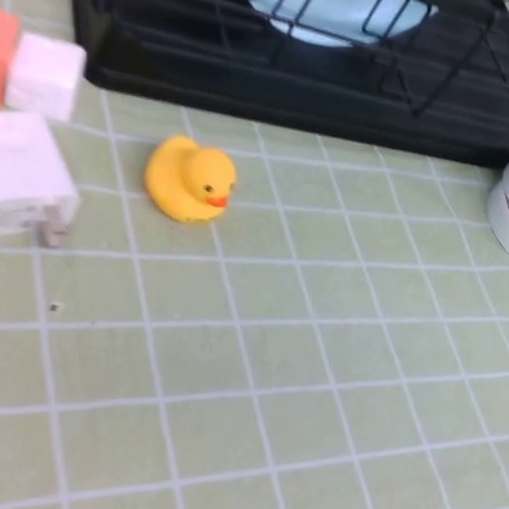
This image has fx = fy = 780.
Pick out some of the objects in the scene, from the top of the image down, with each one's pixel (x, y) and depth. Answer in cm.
white block: [44, 77], 40.3 cm
yellow rubber duck: [188, 181], 41.5 cm

